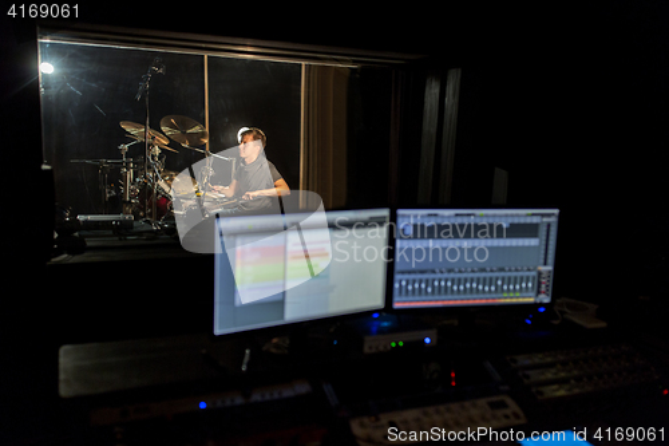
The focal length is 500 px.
Measured along its longest side, the second computer monitor near (x=474, y=257) is about 0.5 m.
At its longest, the computer monitor near (x=299, y=267) measures roughly 0.5 m.
The camera sees the second computer monitor near (x=474, y=257) at a depth of 1.7 m.
